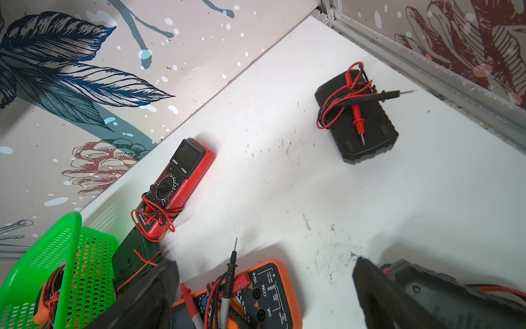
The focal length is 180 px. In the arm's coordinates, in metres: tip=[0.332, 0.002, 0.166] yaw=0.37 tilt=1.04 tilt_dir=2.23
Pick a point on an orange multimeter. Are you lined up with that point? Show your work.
Orange multimeter: pixel (265, 294)
Spot straight below the gripper: (324, 270)
Offset right in the image ~ -0.063 m
Offset up in the image ~ -0.022 m
Image right, in the arm's axes = (cos(yaw), sin(yaw)) = (cos(0.37), sin(0.37)) = (0.932, 0.362)
Image up, in the arm's axes = (-sin(yaw), cos(yaw)) = (-0.362, 0.932)
Move = offset right * image right + offset up * image up = -0.063 * (0.932, 0.362) + (-0.022) * (-0.362, 0.932) = (-0.051, -0.043) m
New position = tip + move = (0.332, 0.002) + (-0.051, -0.043) = (0.281, -0.041) m
Distance to move = sqrt((-0.051)**2 + (-0.043)**2) = 0.067 m
Lined up (within 0.02 m)? 0.067 >= 0.02, so no
